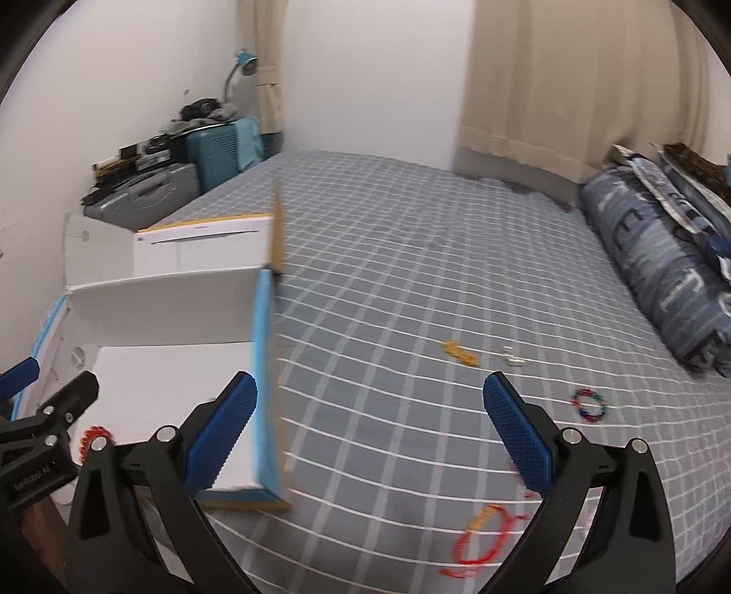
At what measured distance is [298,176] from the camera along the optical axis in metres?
0.98

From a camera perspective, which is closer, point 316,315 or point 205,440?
point 205,440

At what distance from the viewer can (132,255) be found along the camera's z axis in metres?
0.42

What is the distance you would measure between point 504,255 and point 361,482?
0.63 meters

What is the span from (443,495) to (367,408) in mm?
132

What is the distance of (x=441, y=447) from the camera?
267 mm

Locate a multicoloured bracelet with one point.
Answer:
(590, 405)

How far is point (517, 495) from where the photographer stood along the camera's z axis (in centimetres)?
21.5

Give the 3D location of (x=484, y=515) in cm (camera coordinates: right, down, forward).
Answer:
(10.9, 21.5, 19.9)

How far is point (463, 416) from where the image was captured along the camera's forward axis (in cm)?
29.8

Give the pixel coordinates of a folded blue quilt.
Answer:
(663, 274)

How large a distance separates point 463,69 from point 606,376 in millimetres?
1134

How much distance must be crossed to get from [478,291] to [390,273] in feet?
0.57

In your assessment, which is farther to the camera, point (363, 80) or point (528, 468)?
point (363, 80)

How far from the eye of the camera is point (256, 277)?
0.30 metres

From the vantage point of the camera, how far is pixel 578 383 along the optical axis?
13.23 inches

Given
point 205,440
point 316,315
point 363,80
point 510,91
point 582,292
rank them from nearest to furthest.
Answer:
point 205,440, point 316,315, point 582,292, point 510,91, point 363,80

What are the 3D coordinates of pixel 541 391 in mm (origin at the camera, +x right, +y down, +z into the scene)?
(234, 132, 327)

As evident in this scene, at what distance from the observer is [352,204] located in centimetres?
83.1

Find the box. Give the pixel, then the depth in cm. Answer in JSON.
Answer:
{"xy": [192, 293], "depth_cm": 28.7}
